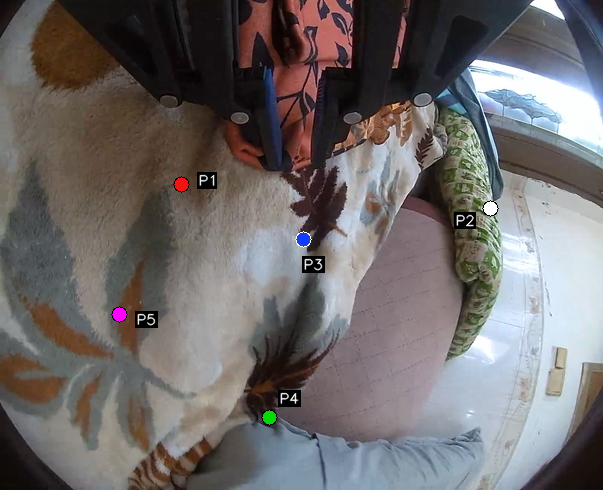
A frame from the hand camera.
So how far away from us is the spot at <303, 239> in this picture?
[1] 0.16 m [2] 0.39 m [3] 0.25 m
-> 1
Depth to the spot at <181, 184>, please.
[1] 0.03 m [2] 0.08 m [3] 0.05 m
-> 2
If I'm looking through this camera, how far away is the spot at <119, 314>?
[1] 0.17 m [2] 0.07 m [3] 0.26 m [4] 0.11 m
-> 2
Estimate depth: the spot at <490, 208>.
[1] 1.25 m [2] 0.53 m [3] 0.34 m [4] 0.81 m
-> 3
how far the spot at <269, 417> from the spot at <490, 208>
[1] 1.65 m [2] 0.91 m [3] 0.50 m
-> 3
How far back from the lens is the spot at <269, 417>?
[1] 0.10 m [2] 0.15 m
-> 2
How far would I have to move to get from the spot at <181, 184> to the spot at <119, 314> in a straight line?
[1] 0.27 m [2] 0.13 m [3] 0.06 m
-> 3
